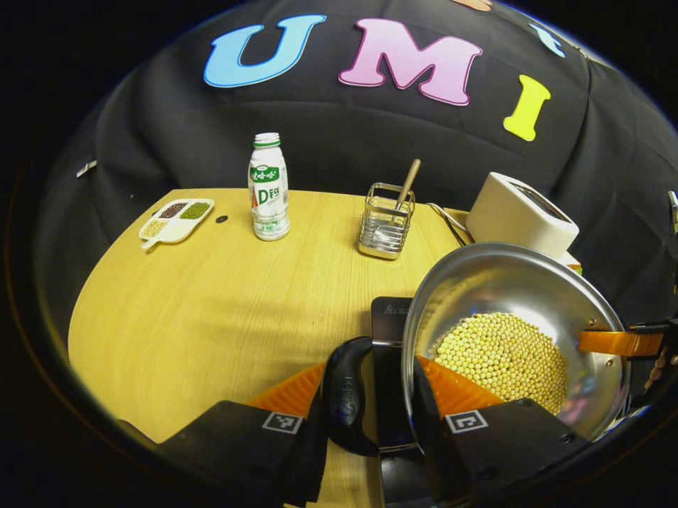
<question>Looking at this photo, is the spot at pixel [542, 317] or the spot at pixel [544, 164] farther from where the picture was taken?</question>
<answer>spot at pixel [544, 164]</answer>
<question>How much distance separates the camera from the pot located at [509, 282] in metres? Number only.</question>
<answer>0.198</answer>
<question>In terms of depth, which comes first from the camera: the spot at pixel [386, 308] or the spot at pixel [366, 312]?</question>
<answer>spot at pixel [386, 308]</answer>
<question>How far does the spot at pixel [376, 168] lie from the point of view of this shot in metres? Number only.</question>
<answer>0.601</answer>
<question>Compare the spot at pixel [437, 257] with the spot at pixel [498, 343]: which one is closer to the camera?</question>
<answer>spot at pixel [498, 343]</answer>
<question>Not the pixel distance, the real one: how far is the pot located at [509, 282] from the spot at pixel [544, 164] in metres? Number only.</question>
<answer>0.732</answer>
